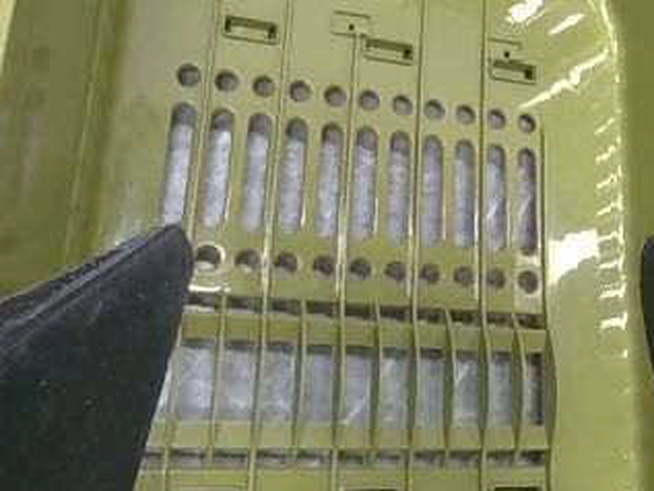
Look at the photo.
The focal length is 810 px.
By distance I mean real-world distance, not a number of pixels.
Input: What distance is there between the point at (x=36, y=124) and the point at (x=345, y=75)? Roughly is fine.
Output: 0.16 m
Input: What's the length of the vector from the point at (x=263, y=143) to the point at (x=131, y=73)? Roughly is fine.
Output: 0.06 m
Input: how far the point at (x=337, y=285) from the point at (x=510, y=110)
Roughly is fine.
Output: 0.12 m
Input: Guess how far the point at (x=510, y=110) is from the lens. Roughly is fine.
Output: 0.38 m
